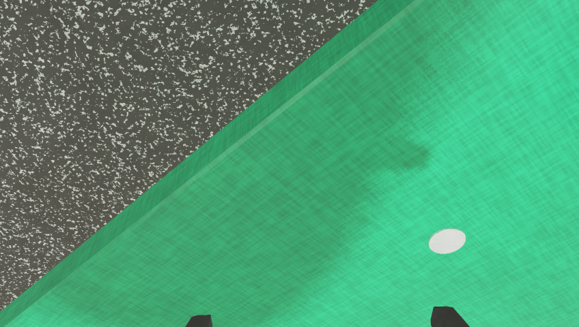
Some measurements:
<question>What's the 3D distance the spot at (x=37, y=246) to the coin at (x=446, y=240) in mm?</question>
<answer>~1299 mm</answer>
<question>What's the 3D distance the spot at (x=202, y=157) to the spot at (x=91, y=78) in mm?</question>
<answer>~839 mm</answer>
<question>What's the 3D distance the spot at (x=552, y=157) to the spot at (x=242, y=201) in mm?</question>
<answer>~178 mm</answer>
<question>What's the 3D distance the spot at (x=493, y=235) to the spot at (x=52, y=26) in mm?</question>
<answer>~918 mm</answer>
<question>In terms of distance from the camera, by what margin does the spot at (x=91, y=78) exceed the coin at (x=446, y=240) in mm?</question>
<answer>~709 mm</answer>
<question>What is the depth value of the spot at (x=52, y=26) in mm?</question>
<answer>~953 mm</answer>
<question>The spot at (x=202, y=157) is less than 200 mm from camera, true?</question>
<answer>nope</answer>
